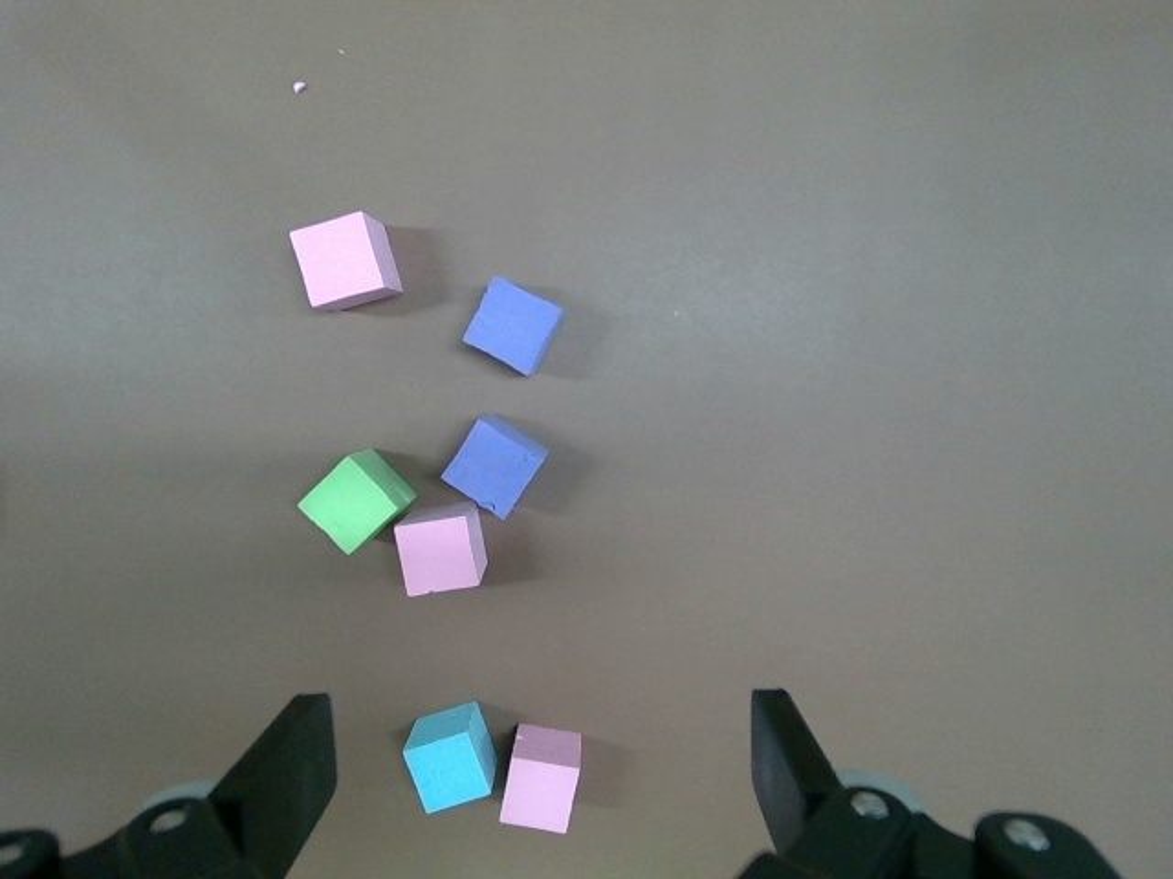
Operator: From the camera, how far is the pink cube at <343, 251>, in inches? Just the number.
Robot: 21.5
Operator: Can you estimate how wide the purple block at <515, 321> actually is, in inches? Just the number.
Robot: 2.4
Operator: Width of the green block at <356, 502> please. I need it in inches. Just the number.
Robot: 2.9
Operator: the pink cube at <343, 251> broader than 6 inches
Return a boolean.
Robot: false
